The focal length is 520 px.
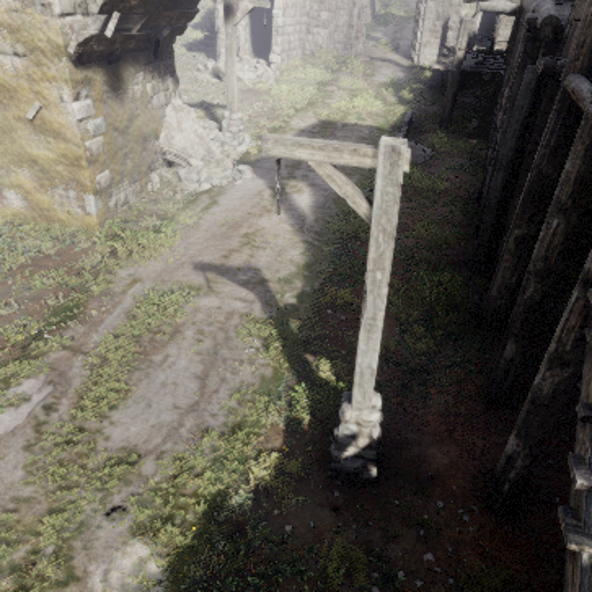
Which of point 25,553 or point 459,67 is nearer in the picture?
point 25,553

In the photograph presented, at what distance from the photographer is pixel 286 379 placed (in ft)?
31.4

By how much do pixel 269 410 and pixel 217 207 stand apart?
8.22 metres

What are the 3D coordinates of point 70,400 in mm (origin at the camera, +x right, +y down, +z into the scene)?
(-3592, 1743, 8895)

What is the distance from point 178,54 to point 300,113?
14.1 metres

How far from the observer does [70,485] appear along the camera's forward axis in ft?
24.5

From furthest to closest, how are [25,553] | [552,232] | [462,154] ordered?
[462,154] > [552,232] > [25,553]

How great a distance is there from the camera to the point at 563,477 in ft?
24.1

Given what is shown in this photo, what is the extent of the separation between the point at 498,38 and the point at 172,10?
2289 cm

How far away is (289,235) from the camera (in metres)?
14.2

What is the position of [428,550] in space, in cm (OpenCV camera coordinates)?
(178, 342, 656)

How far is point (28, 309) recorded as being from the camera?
1150 cm

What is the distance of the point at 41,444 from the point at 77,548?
6.79 feet

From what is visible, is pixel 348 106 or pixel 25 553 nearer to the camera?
pixel 25 553

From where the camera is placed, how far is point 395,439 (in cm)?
827

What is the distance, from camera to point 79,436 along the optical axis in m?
8.15

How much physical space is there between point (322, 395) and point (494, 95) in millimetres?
22793

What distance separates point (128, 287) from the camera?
39.1 feet

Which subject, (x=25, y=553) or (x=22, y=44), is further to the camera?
(x=22, y=44)

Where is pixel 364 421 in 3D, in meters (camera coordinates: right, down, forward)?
(0.98, 1.77, 7.10)

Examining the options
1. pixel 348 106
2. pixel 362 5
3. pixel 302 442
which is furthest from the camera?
pixel 362 5

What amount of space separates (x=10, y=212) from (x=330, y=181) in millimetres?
11745

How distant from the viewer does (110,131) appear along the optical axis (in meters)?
14.5
